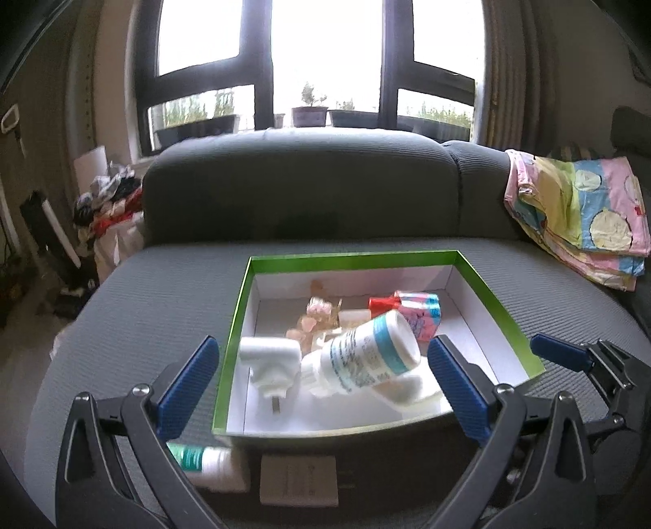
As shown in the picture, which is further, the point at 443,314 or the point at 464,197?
the point at 464,197

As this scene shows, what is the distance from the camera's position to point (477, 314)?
264 mm

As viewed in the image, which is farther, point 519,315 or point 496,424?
point 519,315

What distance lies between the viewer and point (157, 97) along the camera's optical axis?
798 mm

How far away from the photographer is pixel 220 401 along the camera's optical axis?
0.150 meters

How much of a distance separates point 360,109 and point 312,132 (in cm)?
74.7

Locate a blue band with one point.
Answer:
(388,344)

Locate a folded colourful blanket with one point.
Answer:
(582, 216)

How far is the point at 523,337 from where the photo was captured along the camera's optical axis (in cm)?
18.0

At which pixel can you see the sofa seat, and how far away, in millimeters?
(163, 301), 314 millimeters

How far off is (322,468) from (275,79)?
4.209ft

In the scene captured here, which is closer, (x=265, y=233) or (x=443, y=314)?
(x=443, y=314)

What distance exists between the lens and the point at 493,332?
0.230 meters

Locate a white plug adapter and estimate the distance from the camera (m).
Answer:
(271, 360), 0.203 m

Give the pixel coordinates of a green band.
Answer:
(191, 457)

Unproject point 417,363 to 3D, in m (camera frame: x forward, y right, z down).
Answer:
(0.171, 0.070, 0.075)

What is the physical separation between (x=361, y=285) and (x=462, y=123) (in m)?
1.344

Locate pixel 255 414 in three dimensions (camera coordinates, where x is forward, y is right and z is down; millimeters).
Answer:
(198, -66, 139)

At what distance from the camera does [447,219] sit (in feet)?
1.738

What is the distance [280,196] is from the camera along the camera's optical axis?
497mm

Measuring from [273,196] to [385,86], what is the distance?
0.890 metres

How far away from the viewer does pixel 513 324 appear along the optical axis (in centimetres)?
19.7

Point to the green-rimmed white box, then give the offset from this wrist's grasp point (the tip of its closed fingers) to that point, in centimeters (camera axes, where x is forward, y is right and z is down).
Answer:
[509, 322], offset (7.4, 19.1, 2.4)
